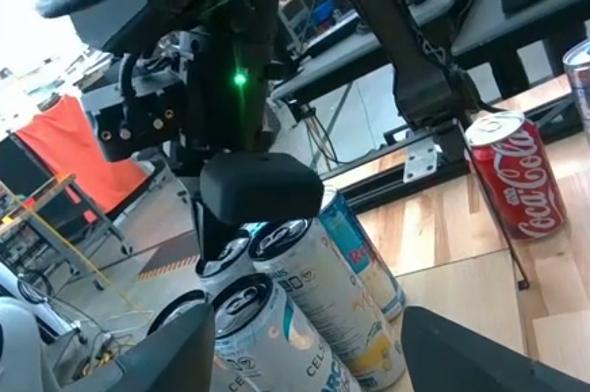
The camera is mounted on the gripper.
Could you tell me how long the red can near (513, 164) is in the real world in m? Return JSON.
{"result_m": 0.13}
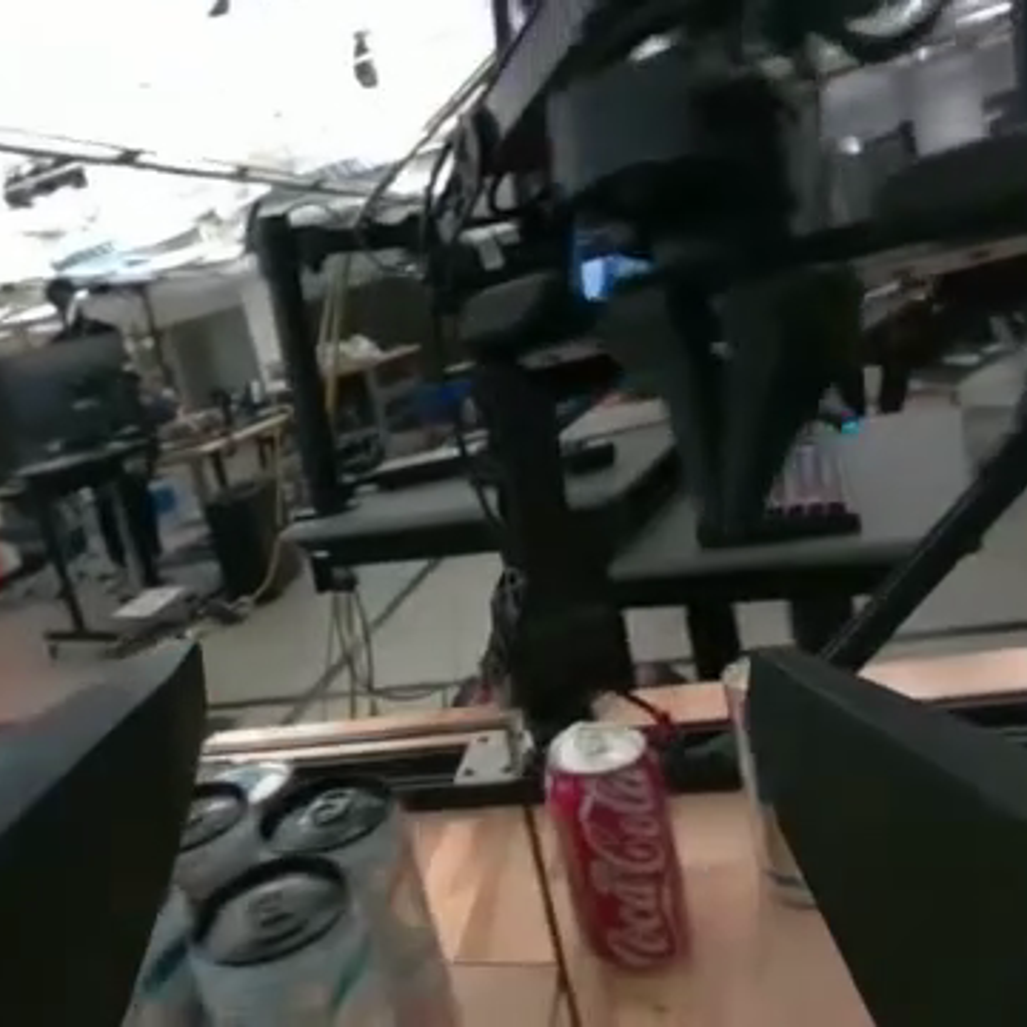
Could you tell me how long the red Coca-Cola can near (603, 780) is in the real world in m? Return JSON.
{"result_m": 0.13}
